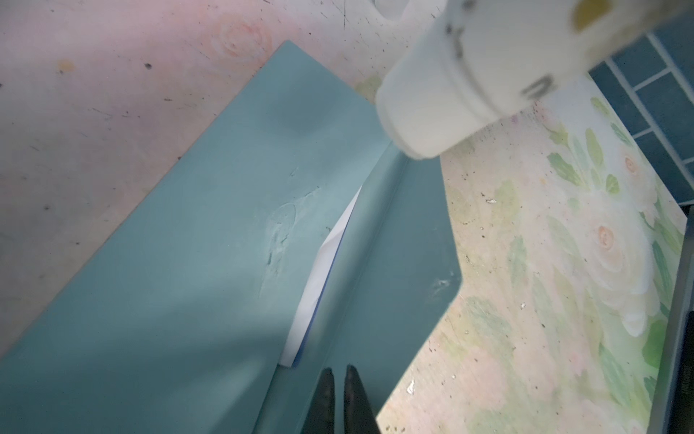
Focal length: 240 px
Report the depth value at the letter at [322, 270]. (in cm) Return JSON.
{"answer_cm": 13.5}
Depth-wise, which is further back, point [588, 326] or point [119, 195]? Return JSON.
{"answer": "point [588, 326]"}
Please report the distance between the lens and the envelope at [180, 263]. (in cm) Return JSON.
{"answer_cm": 11.3}
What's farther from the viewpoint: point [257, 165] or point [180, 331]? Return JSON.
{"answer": "point [257, 165]"}
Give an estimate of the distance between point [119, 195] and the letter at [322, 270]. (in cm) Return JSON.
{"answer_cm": 10.2}
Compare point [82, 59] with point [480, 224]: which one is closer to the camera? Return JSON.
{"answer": "point [82, 59]"}
